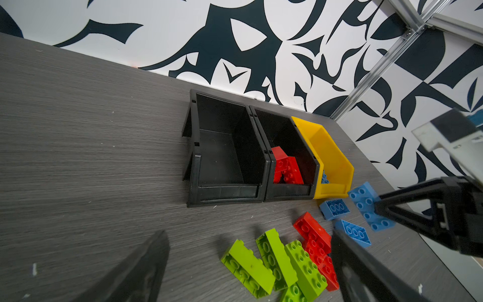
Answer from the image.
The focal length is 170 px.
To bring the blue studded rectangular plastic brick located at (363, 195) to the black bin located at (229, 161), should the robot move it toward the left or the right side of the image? left
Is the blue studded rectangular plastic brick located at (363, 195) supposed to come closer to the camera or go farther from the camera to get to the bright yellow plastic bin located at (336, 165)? farther
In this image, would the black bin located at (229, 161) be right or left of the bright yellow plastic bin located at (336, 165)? left
